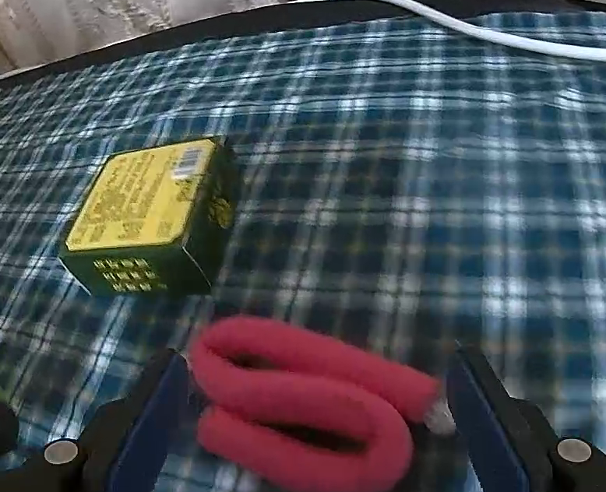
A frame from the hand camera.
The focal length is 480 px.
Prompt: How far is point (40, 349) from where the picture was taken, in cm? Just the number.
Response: 19.6

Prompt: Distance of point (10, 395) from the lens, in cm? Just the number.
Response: 18.1

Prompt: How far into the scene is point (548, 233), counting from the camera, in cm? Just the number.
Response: 16.8

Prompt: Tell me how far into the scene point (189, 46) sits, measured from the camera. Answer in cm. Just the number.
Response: 35.7

